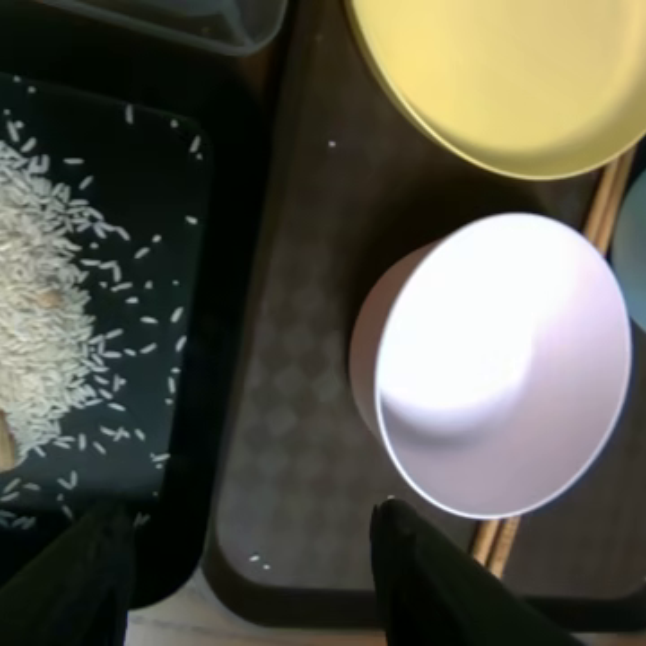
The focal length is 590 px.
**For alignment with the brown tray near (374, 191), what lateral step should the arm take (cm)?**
Right by 5.4 cm

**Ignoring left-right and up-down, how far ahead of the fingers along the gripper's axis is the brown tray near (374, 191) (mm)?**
Approx. 179 mm

